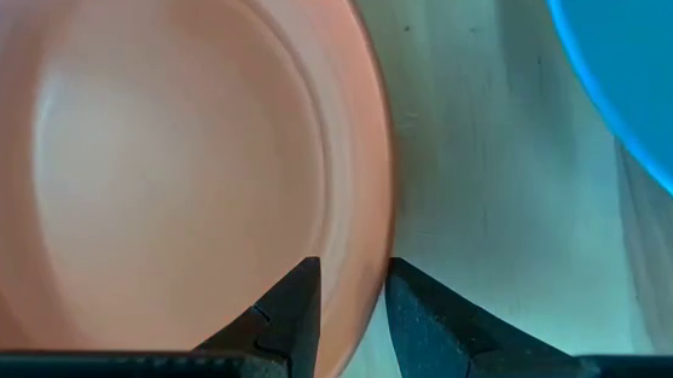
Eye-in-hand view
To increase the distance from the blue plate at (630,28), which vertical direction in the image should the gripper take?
Down
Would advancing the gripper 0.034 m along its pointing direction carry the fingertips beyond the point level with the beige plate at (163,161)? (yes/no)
No
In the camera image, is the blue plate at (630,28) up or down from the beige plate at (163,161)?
Up
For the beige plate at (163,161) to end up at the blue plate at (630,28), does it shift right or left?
Right
